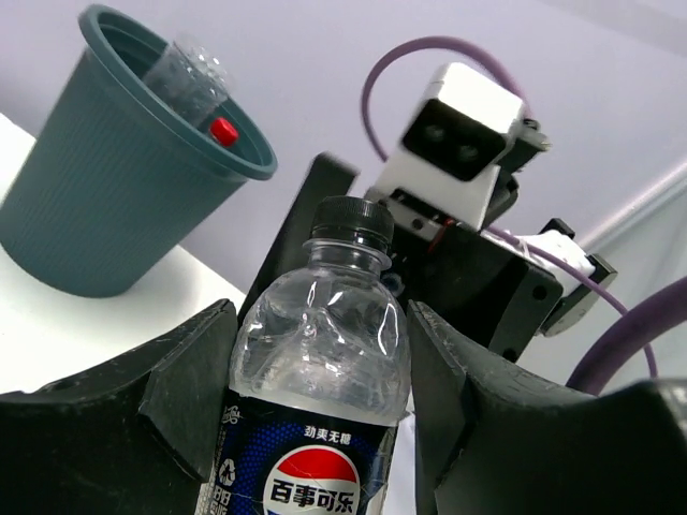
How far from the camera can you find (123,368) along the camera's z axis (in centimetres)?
8.4

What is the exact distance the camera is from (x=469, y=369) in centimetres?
8.4

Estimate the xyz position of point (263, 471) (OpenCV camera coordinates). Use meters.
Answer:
(-0.018, 0.053, 0.105)

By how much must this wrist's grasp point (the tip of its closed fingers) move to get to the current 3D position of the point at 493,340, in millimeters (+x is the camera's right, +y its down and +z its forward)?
(77, 19, 42)

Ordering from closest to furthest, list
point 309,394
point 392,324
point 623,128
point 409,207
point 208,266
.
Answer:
point 309,394 → point 392,324 → point 409,207 → point 623,128 → point 208,266

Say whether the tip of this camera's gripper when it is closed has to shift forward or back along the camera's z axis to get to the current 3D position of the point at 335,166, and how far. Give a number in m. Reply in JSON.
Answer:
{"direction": "forward", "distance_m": 0.034}

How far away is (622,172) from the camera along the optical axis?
652 mm

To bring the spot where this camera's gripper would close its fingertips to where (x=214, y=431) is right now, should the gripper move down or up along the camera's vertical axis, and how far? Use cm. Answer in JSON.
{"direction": "down", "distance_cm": 3.1}

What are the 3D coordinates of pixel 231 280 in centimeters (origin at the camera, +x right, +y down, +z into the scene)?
(-19.7, 3.6, 79.8)

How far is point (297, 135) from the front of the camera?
69.0cm

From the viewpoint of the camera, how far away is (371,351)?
119mm

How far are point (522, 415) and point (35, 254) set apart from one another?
1.645 feet

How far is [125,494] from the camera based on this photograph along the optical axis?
0.07m

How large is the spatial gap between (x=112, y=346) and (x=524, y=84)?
633 millimetres

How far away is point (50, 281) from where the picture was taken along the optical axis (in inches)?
17.57

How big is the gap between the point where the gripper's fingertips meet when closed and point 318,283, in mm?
24

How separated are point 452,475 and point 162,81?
0.40m

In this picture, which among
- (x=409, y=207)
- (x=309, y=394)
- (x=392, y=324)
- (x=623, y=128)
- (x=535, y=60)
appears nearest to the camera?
(x=309, y=394)

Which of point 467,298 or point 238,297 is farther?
point 238,297

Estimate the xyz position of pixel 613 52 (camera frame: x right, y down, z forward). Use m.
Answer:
(0.386, -0.291, 0.578)

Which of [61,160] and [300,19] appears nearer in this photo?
[61,160]

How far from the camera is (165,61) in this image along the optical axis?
1.221ft

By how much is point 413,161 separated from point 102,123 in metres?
0.29

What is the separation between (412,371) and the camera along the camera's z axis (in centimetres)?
12.8

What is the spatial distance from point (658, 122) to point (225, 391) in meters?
0.75

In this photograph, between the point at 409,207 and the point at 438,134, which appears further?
the point at 409,207

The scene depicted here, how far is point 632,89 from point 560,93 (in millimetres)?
101
